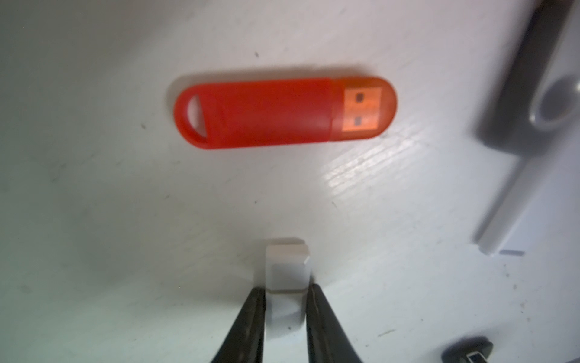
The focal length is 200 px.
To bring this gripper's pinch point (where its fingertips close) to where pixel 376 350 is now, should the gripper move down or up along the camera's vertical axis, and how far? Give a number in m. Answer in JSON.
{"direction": "down", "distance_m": 0.037}

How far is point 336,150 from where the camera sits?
0.061 metres

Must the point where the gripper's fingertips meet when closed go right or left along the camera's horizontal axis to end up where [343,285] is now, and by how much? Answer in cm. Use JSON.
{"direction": "right", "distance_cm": 2.4}

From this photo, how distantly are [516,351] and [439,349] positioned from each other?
0.176 feet

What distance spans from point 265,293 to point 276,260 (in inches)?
0.86

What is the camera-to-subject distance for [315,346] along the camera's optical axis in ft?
0.227

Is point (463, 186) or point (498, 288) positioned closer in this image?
point (463, 186)

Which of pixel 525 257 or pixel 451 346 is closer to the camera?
pixel 525 257

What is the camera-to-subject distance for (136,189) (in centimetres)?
6.2

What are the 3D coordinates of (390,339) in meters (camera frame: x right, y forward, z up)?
(0.054, 0.107, -0.079)

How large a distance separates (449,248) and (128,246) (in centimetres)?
12.1

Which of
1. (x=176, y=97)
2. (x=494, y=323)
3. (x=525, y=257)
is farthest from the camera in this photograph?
(x=494, y=323)

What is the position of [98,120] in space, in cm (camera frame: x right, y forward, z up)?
(-5.0, 5.3, 1.4)

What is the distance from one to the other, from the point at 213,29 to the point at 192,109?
0.018 metres

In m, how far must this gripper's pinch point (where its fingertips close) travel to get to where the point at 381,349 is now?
0.064

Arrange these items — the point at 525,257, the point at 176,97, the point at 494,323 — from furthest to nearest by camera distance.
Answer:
the point at 494,323
the point at 525,257
the point at 176,97

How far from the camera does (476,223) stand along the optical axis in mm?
76

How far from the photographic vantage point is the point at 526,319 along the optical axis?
0.108m

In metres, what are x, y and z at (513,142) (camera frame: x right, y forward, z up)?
(0.070, 0.062, 0.011)

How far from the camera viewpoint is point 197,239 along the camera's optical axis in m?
0.072

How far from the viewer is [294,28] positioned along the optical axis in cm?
4.7

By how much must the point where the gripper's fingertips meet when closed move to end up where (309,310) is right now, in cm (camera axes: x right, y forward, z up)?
(0.8, -1.6, 0.2)

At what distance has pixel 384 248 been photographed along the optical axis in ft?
0.259

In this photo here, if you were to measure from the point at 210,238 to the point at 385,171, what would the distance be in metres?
0.063

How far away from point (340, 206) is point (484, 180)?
4.9 centimetres

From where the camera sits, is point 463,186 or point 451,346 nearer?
point 463,186

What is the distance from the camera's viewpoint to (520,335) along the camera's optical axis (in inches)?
4.51
